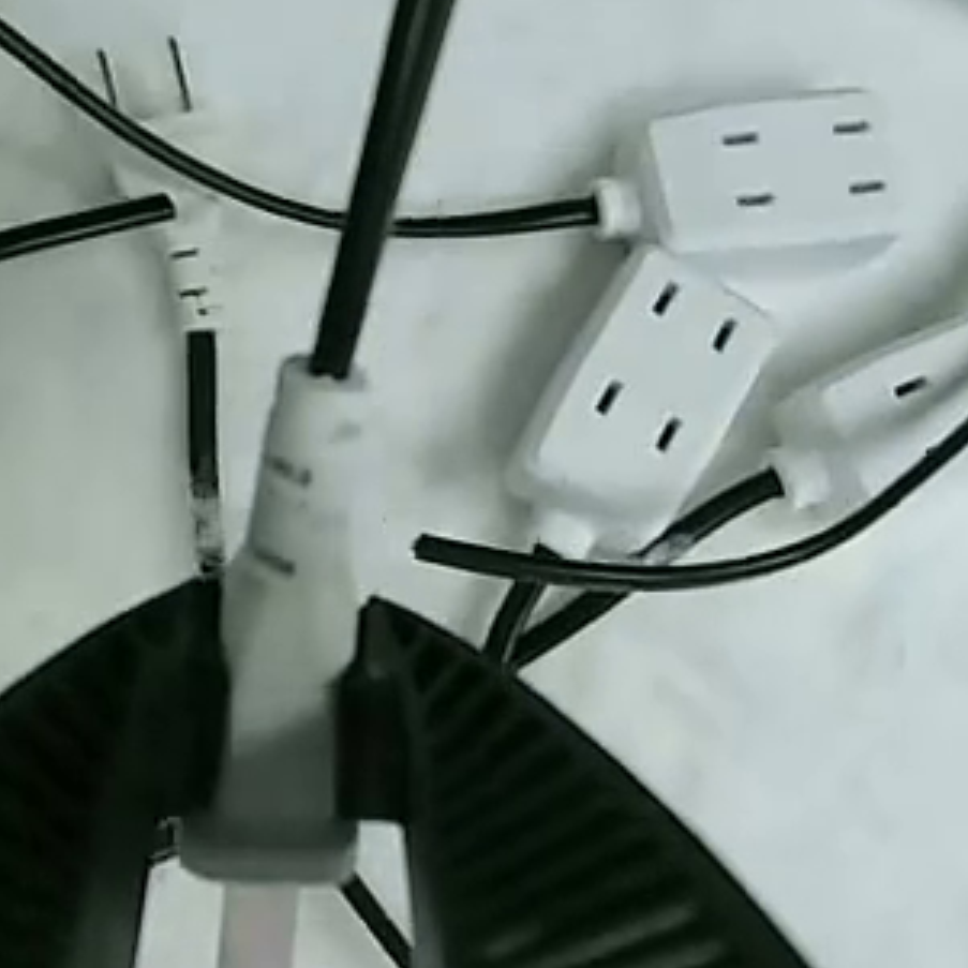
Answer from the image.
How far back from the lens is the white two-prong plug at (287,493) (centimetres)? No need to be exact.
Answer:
The camera is 12cm from the white two-prong plug at (287,493).
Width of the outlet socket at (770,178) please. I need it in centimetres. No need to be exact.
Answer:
It measures about 3cm.
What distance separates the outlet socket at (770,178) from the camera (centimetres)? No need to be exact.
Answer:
That's 27cm.
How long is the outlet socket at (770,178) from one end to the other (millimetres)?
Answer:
I'd guess 51mm.
